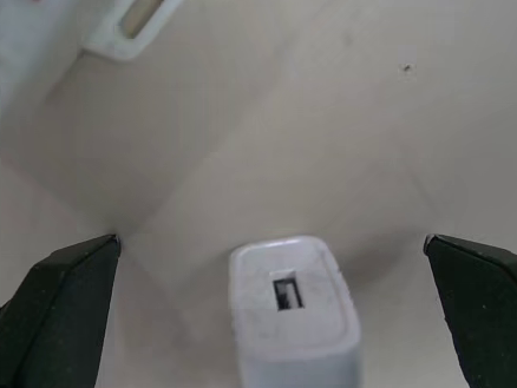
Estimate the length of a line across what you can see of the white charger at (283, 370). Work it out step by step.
True span ~ 2.1 cm
Opposite edges: (241, 377), (360, 360)
Apparent span = sqrt((360 - 241)**2 + (377 - 360)**2) = 120 px
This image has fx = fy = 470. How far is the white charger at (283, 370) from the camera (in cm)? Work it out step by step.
Depth = focal length * true span / apparent span = 470 * 2.1 / 120 = 8.2 cm
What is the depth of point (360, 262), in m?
0.108
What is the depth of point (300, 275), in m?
0.091
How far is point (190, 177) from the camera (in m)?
0.096
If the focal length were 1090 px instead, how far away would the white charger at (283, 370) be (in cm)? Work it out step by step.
Depth = focal length * true span / apparent span = 1090 * 2.1 / 120 = 19.1 cm
